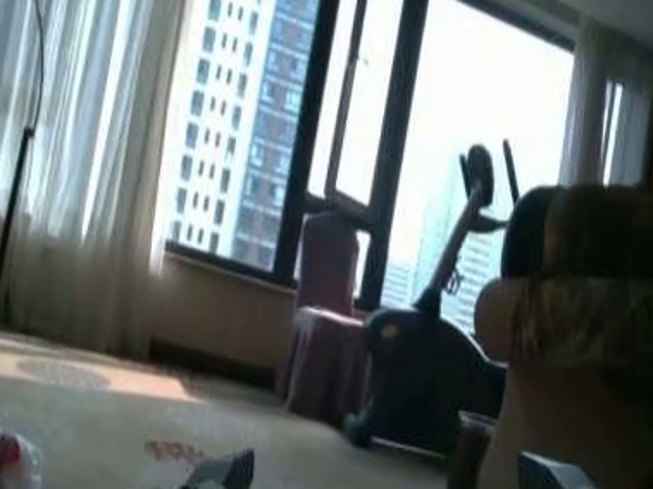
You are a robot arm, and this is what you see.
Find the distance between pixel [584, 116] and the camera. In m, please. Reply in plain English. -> The camera is 3.90 meters from pixel [584, 116].
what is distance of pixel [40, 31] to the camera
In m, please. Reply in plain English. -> 3.10 meters or so.
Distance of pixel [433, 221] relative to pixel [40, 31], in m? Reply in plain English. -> I get 2.49 meters.
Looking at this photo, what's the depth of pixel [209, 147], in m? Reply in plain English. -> I'd say 3.56 meters.
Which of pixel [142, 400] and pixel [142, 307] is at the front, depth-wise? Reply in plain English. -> That would be pixel [142, 400].
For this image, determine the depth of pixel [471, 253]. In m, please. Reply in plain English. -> Close to 3.66 meters.
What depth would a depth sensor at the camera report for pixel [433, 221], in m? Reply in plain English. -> Roughly 3.86 meters.
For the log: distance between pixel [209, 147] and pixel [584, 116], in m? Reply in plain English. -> Best guess: 2.59 meters.
